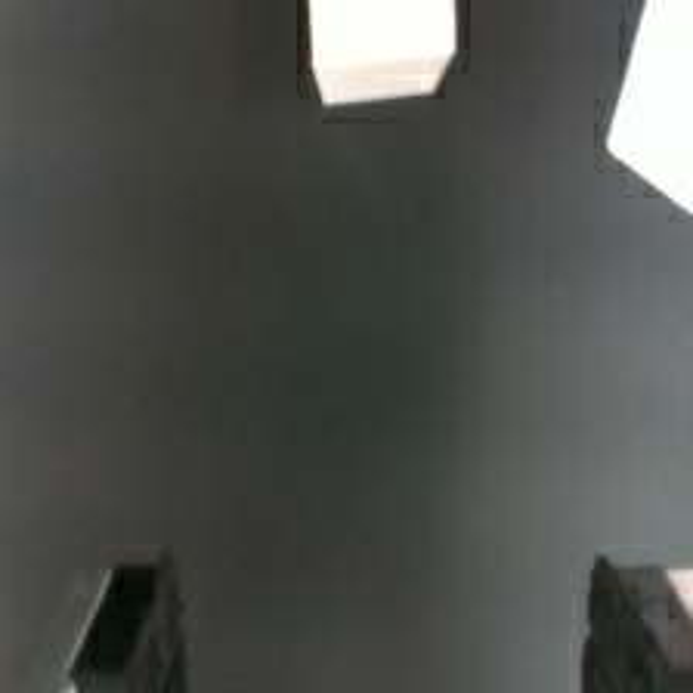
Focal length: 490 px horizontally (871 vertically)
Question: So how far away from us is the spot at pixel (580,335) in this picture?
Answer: Its depth is about 13.7 centimeters.

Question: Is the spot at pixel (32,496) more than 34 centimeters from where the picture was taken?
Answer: Nope

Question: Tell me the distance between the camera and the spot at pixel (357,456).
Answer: 13.9 centimeters from the camera.

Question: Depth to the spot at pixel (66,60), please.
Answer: It's 13.5 centimeters away.

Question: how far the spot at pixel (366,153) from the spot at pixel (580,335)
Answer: About 6.6 centimeters.

